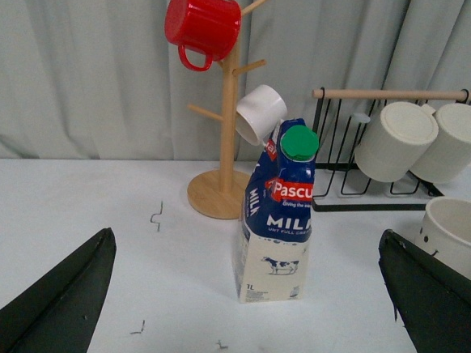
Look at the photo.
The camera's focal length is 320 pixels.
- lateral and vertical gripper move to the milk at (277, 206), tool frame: Right 4.9 centimeters, then down 10.3 centimeters
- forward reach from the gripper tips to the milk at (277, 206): 14.7 centimeters
